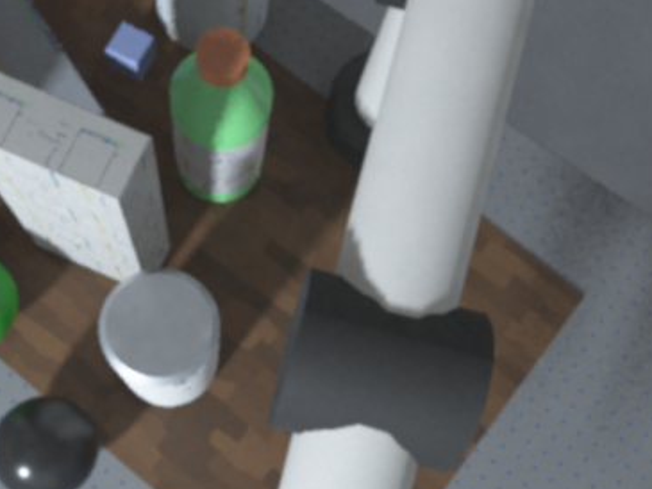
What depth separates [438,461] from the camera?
0.953 ft

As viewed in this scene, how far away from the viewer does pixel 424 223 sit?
0.296m

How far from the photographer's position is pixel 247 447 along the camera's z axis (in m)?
0.507

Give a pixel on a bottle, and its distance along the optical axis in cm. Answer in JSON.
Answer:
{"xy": [220, 116], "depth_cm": 44.9}

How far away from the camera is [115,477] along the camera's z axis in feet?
1.603

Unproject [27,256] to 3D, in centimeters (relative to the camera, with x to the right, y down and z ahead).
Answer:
(-21.2, 0.8, 52.4)

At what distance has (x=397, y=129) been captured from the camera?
0.310m

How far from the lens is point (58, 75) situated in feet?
1.733

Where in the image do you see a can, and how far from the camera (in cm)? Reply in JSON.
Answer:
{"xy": [161, 334], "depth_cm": 40.1}

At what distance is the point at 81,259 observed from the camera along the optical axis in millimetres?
513

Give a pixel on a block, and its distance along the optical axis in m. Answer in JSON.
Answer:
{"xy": [131, 52], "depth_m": 0.554}

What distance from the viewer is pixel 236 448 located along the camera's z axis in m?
0.506

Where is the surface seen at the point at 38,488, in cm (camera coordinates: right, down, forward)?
(-17.1, 14.5, 42.7)
